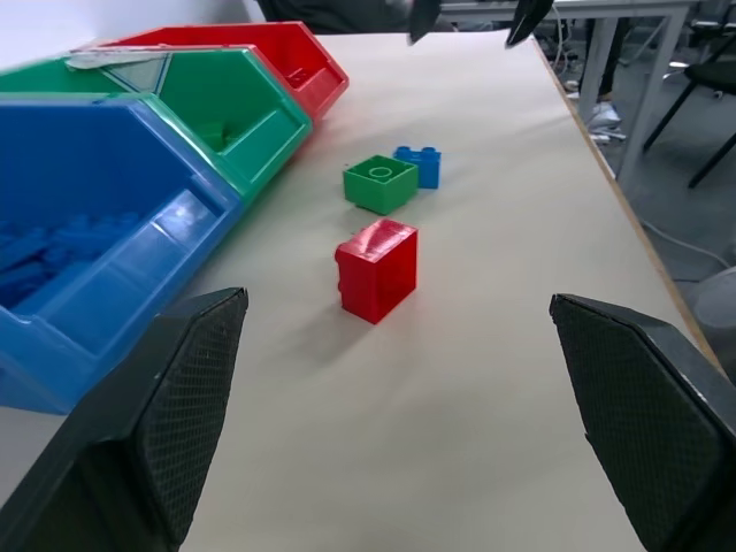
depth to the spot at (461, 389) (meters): 0.161
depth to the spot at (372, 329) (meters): 0.192
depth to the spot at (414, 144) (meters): 0.357
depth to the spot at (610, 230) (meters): 0.240
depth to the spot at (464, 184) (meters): 0.298
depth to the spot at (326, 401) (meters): 0.161
